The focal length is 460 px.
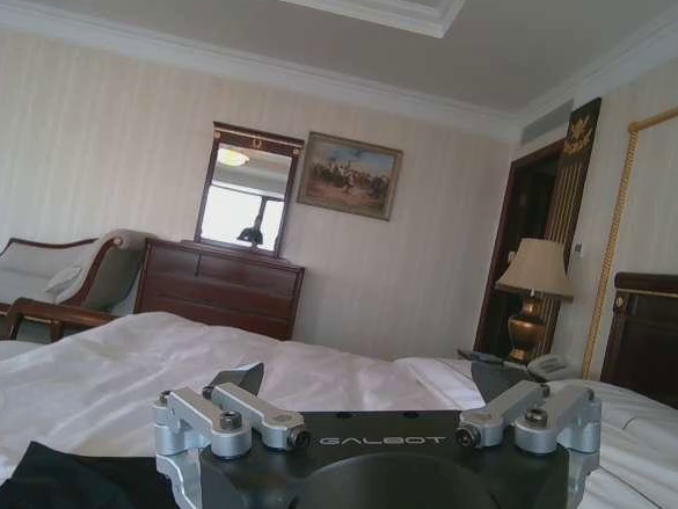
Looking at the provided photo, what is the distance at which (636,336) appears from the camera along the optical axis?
1.928m

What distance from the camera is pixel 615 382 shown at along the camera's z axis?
198.9 cm

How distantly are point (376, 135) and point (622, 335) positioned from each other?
236.8 centimetres

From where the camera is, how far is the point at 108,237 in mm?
2917

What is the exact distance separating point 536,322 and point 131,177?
10.036ft

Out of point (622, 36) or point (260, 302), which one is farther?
point (260, 302)

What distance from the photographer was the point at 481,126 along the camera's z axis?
3.769 meters

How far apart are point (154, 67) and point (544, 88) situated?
2908 mm

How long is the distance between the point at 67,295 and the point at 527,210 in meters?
3.331

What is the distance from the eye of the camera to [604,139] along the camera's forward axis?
8.333 feet

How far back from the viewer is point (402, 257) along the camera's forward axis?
373.0 centimetres

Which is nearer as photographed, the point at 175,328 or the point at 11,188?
the point at 175,328

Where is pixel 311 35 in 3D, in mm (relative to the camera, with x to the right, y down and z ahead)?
(-187, -1474, 3106)

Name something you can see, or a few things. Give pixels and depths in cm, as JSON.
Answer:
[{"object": "shirt", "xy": [77, 497], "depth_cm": 49.3}]

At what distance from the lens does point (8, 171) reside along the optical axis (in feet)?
11.456

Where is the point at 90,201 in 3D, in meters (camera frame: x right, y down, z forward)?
(-1.916, -0.412, 3.546)

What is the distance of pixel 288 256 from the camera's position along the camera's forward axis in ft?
12.026

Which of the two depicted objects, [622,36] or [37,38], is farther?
[37,38]
